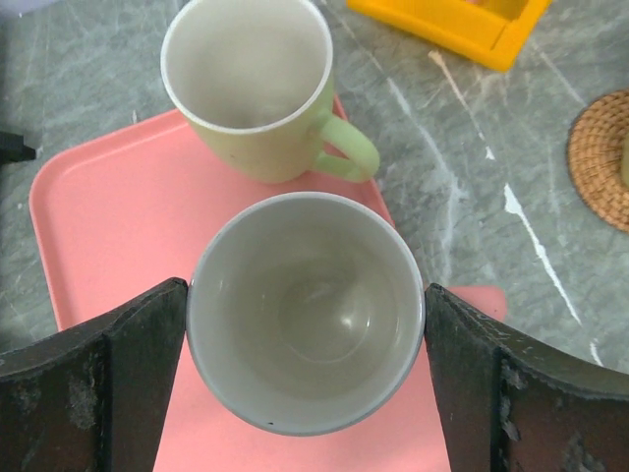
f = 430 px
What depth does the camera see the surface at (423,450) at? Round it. 0.25 metres
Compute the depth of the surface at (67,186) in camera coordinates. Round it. 0.30 metres
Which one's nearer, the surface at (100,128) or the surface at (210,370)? the surface at (210,370)
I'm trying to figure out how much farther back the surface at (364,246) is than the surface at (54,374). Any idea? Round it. 0.09 metres
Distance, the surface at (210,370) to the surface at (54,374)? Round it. 0.07 metres
